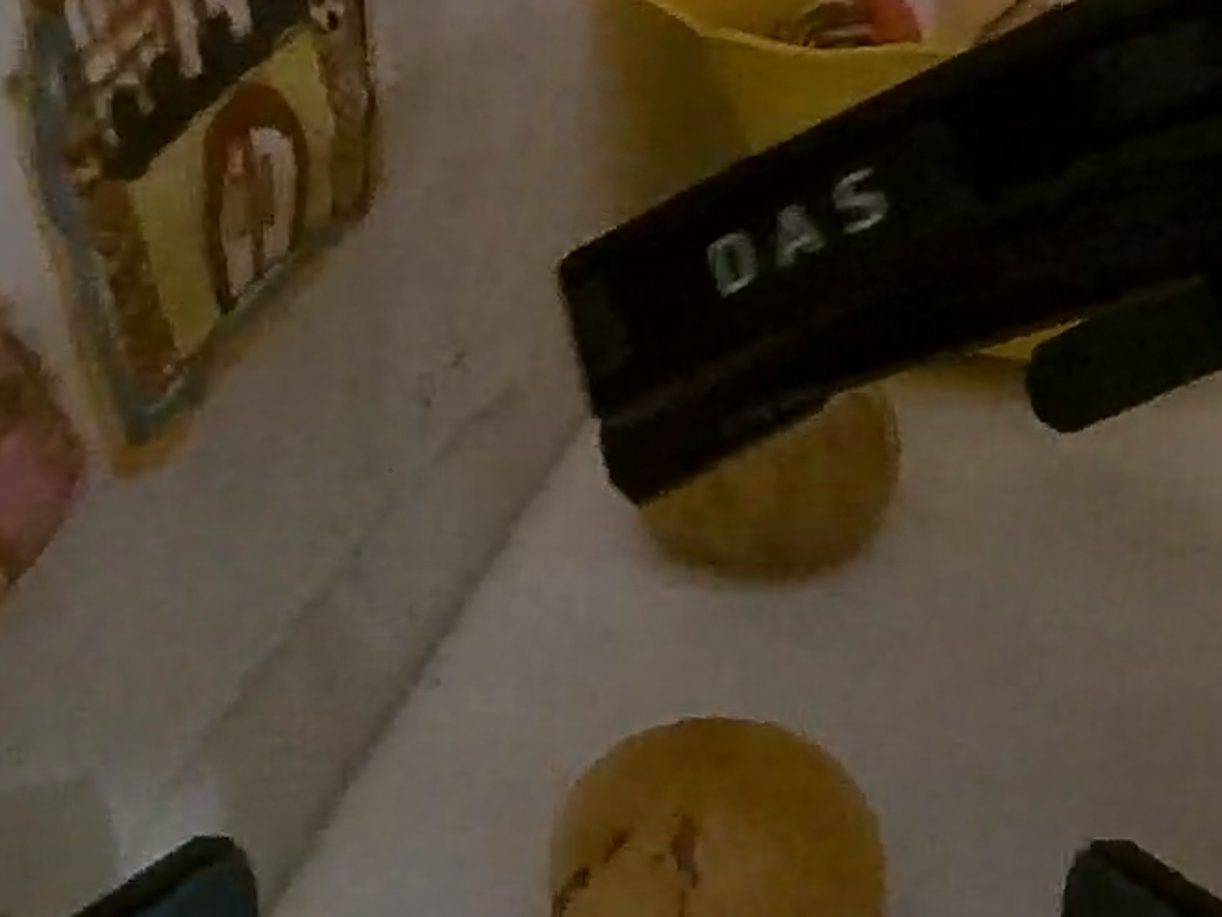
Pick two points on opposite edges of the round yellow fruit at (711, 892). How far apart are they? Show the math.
Actual span: about 4.3 cm
Opposite edges: (550, 892), (884, 892)
Apparent span = 884 - 550 = 334 px
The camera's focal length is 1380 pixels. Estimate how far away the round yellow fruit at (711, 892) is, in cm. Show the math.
Depth = focal length * actual span / apparent span = 1380 * 4.3 / 334 = 17.8 cm
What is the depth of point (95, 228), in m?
0.139
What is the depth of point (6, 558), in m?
0.129
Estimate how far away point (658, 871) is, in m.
0.164
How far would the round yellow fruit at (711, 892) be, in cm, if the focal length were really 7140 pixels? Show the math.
Depth = focal length * actual span / apparent span = 7140 * 4.3 / 334 = 91.9 cm
